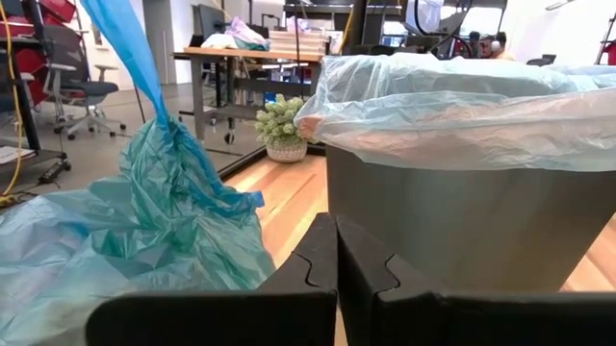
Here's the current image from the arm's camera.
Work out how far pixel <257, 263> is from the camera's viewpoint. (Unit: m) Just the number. 0.260
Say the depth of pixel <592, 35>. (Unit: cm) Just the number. 295.9
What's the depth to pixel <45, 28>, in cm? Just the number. 267.6
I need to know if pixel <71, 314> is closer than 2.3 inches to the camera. No
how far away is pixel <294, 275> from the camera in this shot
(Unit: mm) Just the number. 63
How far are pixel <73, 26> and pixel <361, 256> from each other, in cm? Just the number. 417.3
